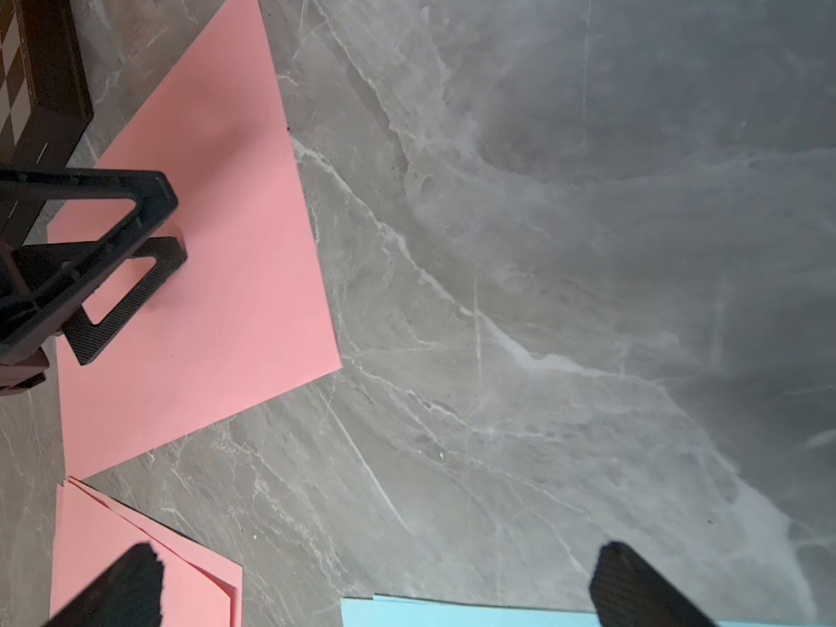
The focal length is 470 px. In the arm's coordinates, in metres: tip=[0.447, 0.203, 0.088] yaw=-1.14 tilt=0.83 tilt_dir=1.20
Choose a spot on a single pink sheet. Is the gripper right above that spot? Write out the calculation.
Single pink sheet: pixel (224, 284)
Going straight down, the gripper lands at: (517, 486)
Error right in the image ≈ -0.162 m
Error up in the image ≈ 0.074 m
Image right, in the arm's axes = (cos(yaw), sin(yaw)) = (cos(-1.14), sin(-1.14)) = (0.418, -0.909)
Image up, in the arm's axes = (-sin(yaw), cos(yaw)) = (0.909, 0.418)
Move = error right × image right + error up × image up = -0.162 × (0.418, -0.909) + 0.074 × (0.909, 0.418) = (0.000, 0.178) m
Goal = tip + move = (0.447, 0.203) + (0.000, 0.178) = (0.447, 0.381) m
Distance to move = √(0.000² + 0.178²) = 0.178 m
Lined up (within 0.02 m)? 0.178 ≥ 0.02, so no
